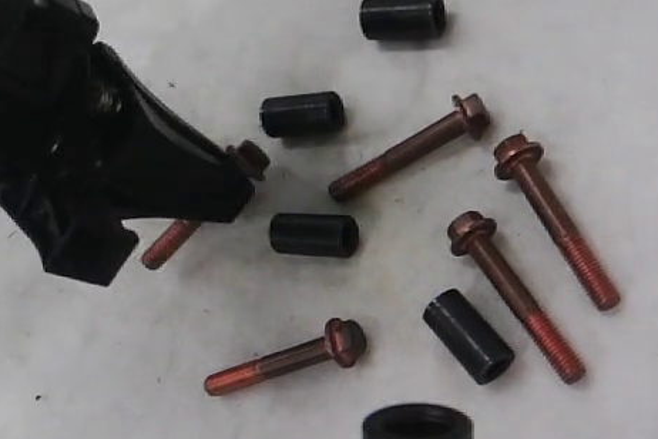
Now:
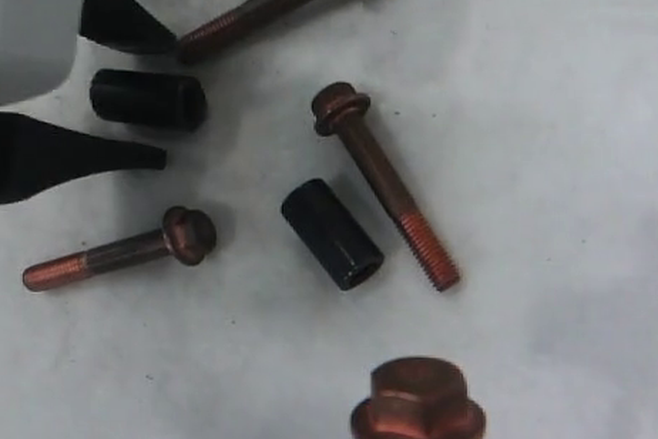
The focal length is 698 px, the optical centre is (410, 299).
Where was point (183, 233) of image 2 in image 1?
[340, 338]
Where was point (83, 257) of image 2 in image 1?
[256, 364]
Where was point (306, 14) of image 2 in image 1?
[441, 160]
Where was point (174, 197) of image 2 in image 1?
[331, 311]
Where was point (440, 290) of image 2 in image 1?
[568, 382]
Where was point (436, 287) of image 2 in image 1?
[564, 380]
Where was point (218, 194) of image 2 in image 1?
[368, 308]
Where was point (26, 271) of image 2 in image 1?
[207, 378]
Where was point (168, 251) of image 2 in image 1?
[328, 355]
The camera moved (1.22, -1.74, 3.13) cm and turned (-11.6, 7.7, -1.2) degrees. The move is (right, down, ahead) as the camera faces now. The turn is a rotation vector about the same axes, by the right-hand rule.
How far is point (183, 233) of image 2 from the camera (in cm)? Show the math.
In image 1: (340, 338)
Lens distortion: small
Without the rotation = (340, 338) rotated by (11.6, -7.7, 1.2) degrees = (243, 192)
Parallax in x = 243 - 183 = 60 px
Pixels from centre = 243 - 410 = -167 px
Depth = (focal length × move right - pixels from centre × move ahead) / parallax = (698 × 1.22 - (-167) × 3.13) / 60 = (851.56 - (-522.71)) / 60 = 1374.27 / 60 = 22.9 cm
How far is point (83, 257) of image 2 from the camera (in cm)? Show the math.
In image 1: (256, 364)
Lens distortion: small
Without the rotation = (256, 364) rotated by (11.6, -7.7, 1.2) degrees = (153, 217)
Parallax in x = 153 - 83 = 70 px
Pixels from centre = 153 - 410 = -257 px
Depth = (focal length × move right - pixels from centre × move ahead) / parallax = (698 × 1.22 - (-257) × 3.13) / 70 = (851.56 - (-804.41)) / 70 = 1655.97 / 70 = 23.7 cm
